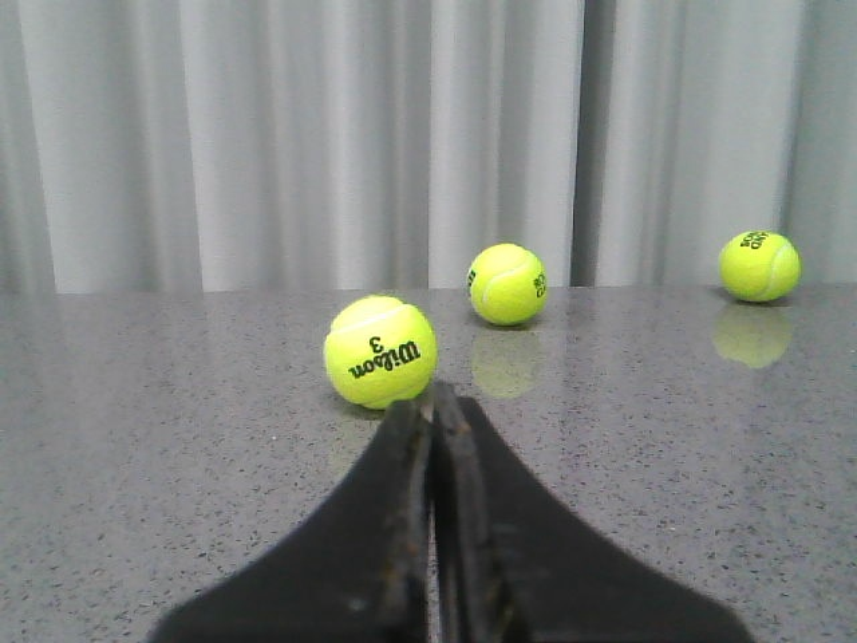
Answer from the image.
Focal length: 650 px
- Planning a pinch grasp on the ball at pixel (379,342): how wide is it? Use metres. Digits only.
= 0.067
